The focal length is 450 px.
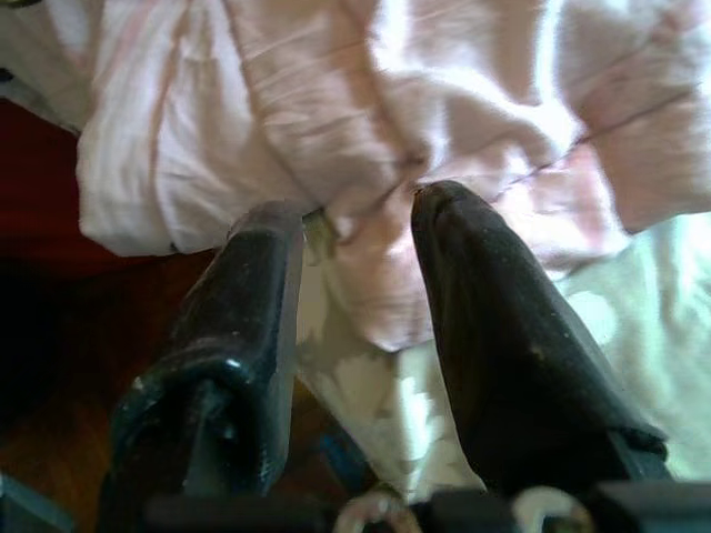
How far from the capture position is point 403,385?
190mm

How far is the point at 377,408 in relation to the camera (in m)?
0.202

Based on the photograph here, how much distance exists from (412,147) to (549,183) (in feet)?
0.175

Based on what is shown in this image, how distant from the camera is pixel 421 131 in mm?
159

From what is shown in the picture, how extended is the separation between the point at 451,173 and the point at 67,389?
2.790 ft

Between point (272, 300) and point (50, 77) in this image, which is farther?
point (50, 77)

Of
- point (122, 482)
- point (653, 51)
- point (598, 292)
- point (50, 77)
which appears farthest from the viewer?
point (50, 77)

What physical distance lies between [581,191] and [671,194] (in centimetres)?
3.4

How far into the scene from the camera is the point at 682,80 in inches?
6.04

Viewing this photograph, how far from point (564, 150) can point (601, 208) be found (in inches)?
1.07

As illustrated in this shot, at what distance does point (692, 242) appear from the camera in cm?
18.2

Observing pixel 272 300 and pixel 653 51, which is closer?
pixel 272 300

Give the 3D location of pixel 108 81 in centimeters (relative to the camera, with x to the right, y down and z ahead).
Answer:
(-11.9, -8.9, 21.5)

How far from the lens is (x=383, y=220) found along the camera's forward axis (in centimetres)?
17.3

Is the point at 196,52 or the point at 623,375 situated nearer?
the point at 623,375

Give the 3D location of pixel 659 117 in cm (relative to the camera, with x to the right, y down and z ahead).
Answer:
(11.2, -5.3, 15.9)

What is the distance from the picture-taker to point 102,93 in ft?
0.705

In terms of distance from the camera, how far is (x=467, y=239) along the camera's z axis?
71 mm

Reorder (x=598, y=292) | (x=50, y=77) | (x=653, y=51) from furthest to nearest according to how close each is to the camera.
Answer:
(x=50, y=77), (x=598, y=292), (x=653, y=51)

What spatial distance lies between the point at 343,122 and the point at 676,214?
0.134m

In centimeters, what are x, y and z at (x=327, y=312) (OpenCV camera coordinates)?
(-1.2, 2.3, 21.2)

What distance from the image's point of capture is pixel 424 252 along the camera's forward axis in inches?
3.74

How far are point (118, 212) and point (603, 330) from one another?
0.225m
